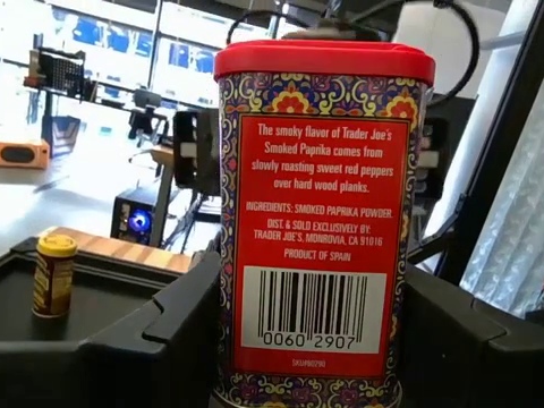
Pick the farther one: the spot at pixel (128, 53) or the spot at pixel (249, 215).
the spot at pixel (128, 53)
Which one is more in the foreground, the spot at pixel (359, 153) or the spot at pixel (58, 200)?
the spot at pixel (359, 153)
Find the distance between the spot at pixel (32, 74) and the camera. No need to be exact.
350cm
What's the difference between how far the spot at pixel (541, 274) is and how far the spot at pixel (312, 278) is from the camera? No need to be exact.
258cm
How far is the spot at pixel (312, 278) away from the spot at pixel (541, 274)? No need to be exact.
326cm
